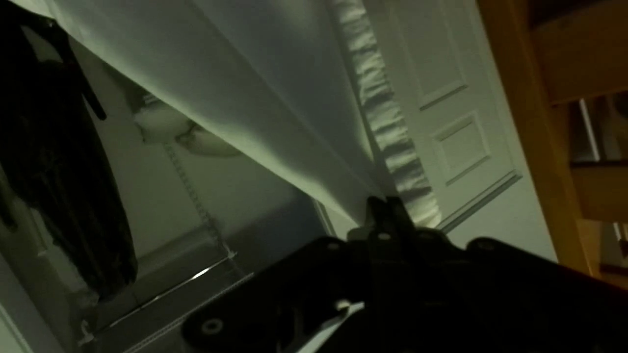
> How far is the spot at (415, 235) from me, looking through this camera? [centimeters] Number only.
13
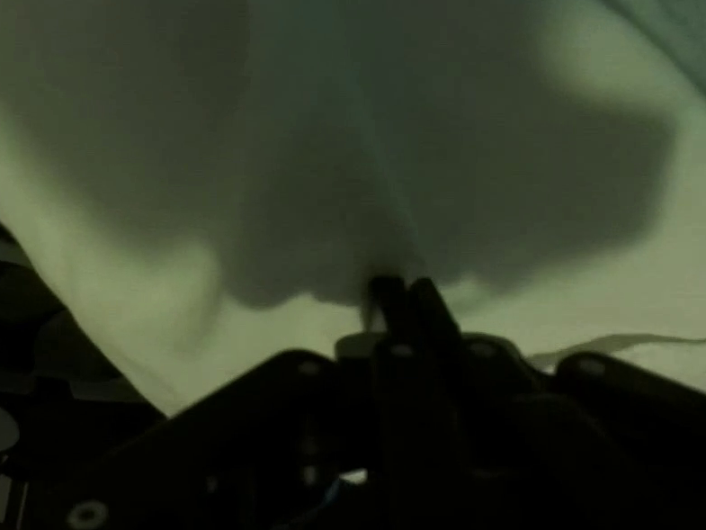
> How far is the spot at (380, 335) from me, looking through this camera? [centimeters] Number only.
15
